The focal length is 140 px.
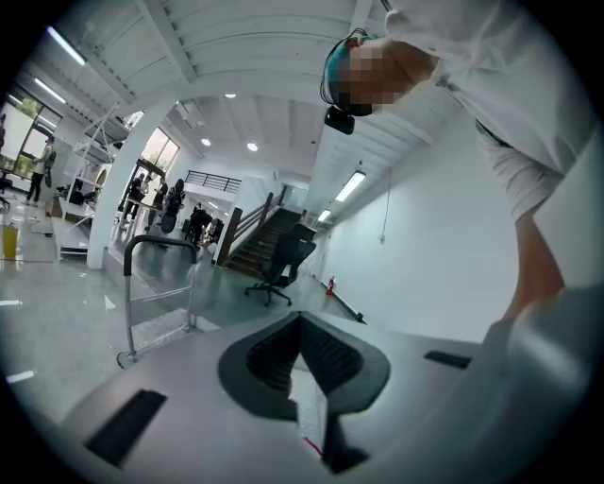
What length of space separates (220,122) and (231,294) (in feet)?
22.76

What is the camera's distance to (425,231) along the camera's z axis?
1.19 m

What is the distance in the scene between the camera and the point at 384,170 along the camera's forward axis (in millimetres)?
2186

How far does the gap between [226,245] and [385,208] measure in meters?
3.01

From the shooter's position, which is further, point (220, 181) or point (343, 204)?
point (220, 181)

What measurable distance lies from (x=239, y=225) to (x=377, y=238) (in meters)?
2.83

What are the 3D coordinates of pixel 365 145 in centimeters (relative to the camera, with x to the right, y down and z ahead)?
(96.6, -148.2, 181.6)

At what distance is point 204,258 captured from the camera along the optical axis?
2.83 meters

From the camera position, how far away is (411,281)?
3.961 feet

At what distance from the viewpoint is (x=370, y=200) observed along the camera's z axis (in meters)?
2.74

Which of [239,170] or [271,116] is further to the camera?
[239,170]

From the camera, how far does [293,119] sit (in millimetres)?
4260

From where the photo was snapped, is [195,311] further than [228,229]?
No

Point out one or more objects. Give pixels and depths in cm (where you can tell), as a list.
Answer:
- chair [282, 269]: 170.3 cm
- cart handle [155, 238]

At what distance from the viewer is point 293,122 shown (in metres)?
4.42

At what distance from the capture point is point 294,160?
253.53 inches

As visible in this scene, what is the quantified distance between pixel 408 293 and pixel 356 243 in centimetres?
180.5

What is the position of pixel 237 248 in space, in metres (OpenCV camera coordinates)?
(-1.588, 0.142, 3.306)
